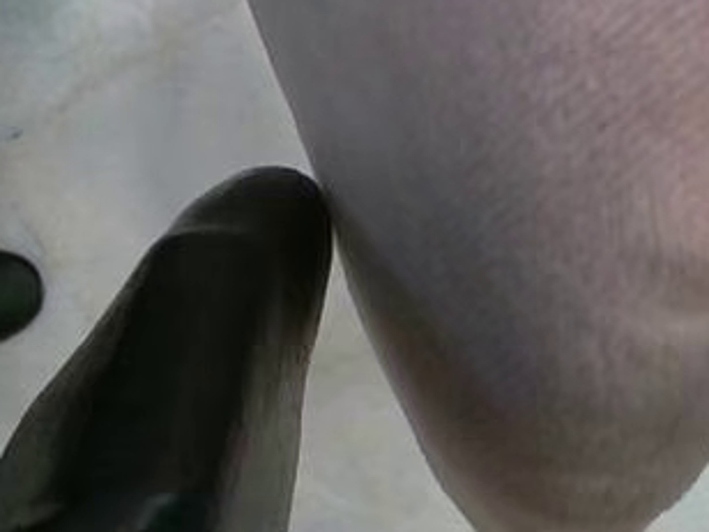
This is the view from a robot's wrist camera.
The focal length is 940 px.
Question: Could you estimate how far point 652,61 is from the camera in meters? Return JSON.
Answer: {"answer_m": 0.059}

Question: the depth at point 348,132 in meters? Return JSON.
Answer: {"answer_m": 0.074}

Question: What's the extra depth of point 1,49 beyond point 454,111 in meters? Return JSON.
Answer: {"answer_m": 0.573}

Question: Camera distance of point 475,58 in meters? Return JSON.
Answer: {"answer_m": 0.062}

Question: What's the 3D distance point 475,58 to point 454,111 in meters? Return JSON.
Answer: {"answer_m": 0.004}

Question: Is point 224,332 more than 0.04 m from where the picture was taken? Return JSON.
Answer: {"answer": true}

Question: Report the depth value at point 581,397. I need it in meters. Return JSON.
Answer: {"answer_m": 0.072}

